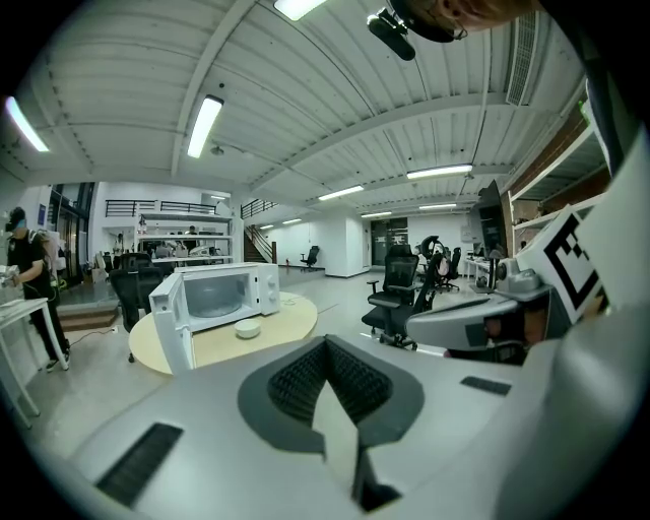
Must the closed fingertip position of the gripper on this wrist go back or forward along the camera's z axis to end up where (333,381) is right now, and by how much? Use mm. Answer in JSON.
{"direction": "back", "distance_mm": 21}

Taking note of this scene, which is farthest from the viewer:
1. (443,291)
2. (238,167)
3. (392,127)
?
(443,291)

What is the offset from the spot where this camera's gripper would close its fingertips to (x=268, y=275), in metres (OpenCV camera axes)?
(-0.275, 0.015, 0.604)

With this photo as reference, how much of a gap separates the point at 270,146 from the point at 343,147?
1.28m

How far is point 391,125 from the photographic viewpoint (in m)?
1.51

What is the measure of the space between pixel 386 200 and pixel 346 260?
2591 mm

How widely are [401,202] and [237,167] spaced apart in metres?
5.03

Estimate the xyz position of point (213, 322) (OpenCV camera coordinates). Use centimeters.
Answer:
(-46.3, 25.6, 53.7)

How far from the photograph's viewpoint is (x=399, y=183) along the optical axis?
3346 millimetres

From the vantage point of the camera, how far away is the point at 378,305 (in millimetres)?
1160

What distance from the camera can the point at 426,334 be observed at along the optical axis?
0.12 meters

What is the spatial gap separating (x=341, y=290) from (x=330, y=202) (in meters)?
3.05

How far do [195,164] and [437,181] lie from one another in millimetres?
5554

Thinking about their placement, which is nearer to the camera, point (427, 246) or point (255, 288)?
point (255, 288)

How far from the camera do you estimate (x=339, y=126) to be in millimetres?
1813

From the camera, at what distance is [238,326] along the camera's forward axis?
510mm

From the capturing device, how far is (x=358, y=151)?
2.44 metres

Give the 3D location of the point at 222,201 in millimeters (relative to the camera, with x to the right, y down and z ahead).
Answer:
(-3159, -1888, 4105)

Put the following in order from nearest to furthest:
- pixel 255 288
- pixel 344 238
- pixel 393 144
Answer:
pixel 255 288
pixel 393 144
pixel 344 238

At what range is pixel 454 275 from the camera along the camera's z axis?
338.6 centimetres

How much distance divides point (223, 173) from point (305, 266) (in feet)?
14.15

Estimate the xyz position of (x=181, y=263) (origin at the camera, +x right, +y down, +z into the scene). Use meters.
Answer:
(-3.001, 0.038, 2.533)

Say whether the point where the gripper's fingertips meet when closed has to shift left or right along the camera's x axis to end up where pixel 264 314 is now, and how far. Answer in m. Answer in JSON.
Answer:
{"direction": "left", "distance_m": 0.301}

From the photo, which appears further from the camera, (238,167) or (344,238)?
(344,238)

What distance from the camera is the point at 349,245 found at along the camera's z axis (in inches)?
216.41

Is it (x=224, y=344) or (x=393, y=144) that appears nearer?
(x=224, y=344)

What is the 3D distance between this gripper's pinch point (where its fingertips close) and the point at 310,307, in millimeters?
796
